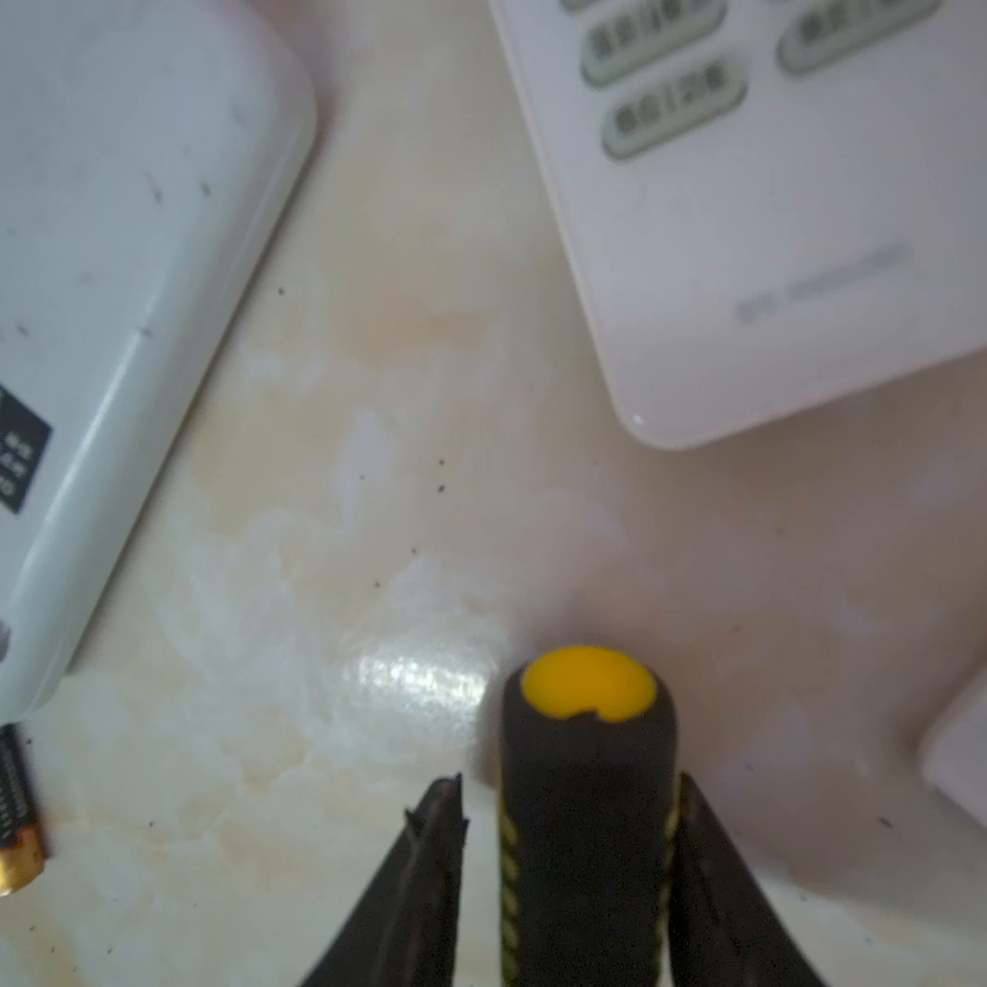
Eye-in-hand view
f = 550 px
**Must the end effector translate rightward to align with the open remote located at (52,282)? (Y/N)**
N.

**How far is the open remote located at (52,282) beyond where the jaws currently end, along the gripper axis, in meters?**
About 0.03 m, forward only.

